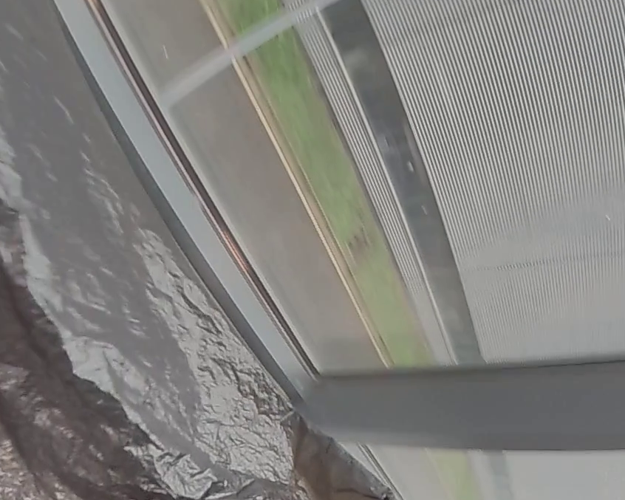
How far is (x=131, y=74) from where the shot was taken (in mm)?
652

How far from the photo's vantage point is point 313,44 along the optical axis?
0.55 m

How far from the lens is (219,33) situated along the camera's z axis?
1.910 feet

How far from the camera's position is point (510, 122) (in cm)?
49.1

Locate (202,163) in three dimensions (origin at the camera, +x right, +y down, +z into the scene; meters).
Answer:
(-0.209, -0.167, 0.734)

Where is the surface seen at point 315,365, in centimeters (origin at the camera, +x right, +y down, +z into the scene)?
(0.6, 29.3, 94.1)

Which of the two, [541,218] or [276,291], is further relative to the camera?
[276,291]

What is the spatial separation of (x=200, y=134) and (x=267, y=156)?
5.41 inches

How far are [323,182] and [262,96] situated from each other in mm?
175

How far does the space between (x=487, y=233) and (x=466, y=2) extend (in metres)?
0.35

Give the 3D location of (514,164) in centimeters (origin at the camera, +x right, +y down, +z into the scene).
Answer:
(29.0, -13.3, 51.6)

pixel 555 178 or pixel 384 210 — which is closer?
pixel 555 178

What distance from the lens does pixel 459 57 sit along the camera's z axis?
47.5 cm

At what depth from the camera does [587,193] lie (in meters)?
0.49

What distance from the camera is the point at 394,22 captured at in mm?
484

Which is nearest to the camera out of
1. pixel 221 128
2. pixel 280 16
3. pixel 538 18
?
pixel 538 18

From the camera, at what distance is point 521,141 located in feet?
1.63

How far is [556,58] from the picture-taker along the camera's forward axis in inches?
16.60

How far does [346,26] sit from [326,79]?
8.3cm

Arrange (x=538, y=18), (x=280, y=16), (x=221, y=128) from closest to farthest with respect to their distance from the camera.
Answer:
(x=538, y=18), (x=280, y=16), (x=221, y=128)

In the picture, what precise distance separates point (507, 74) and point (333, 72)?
0.806 ft

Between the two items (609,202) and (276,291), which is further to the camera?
(276,291)

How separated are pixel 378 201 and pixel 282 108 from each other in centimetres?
22.0
